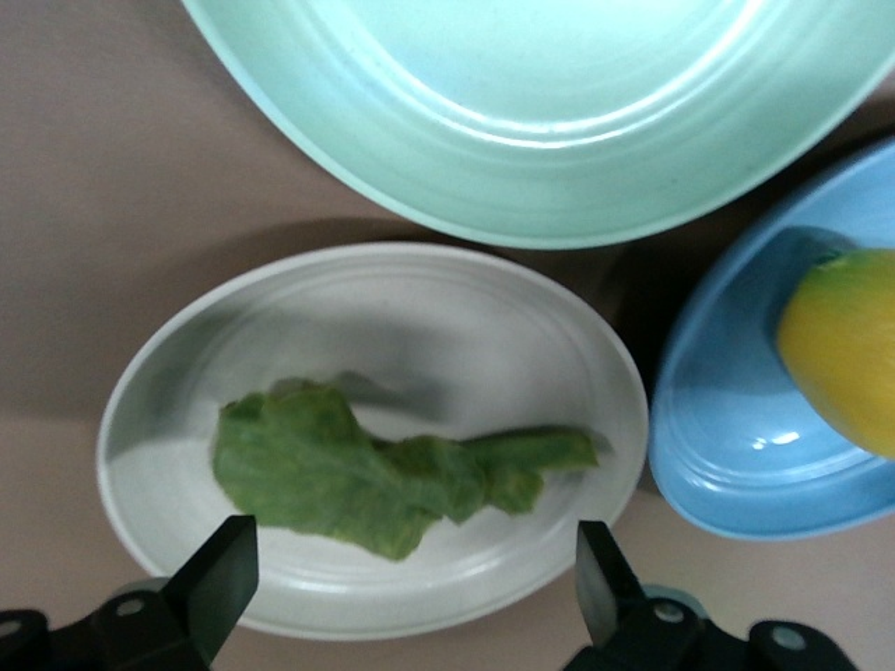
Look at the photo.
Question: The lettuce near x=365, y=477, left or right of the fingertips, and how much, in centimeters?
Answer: Left: 2 cm

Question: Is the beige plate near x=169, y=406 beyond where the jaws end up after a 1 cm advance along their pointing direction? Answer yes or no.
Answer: Yes

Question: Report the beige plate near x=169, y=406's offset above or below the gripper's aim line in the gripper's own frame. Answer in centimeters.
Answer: Up: 4 cm

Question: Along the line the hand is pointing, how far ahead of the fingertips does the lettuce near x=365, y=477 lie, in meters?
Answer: 0.04 m

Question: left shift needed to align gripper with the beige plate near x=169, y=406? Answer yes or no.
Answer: Yes

